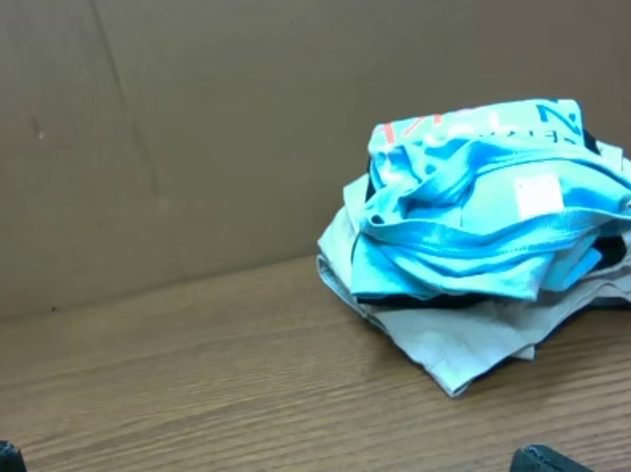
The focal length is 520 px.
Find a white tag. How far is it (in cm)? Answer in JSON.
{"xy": [536, 189], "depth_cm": 32.8}
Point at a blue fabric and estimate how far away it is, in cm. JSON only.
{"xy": [455, 236], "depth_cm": 34.0}
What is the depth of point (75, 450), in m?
0.405
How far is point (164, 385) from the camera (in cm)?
45.9
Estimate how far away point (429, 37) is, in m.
0.526
